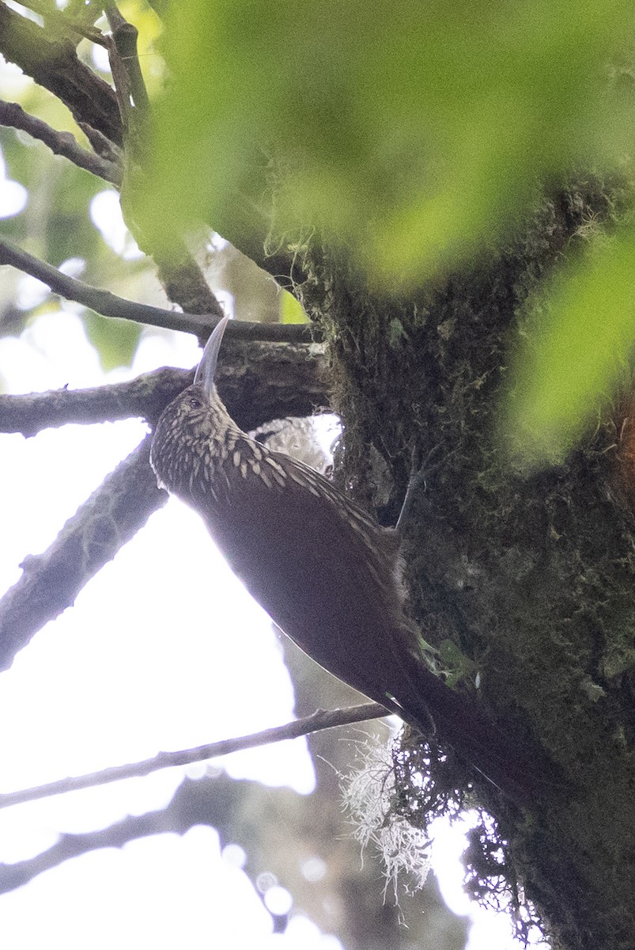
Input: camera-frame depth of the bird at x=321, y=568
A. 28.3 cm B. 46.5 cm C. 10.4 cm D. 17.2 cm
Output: B.
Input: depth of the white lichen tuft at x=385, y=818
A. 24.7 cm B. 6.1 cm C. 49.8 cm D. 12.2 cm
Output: C.
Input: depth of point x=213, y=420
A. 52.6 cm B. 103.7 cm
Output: A.
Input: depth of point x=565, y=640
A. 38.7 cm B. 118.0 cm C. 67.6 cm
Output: A.
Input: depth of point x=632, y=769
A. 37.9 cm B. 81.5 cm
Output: A.
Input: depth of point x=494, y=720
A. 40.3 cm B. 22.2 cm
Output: A.
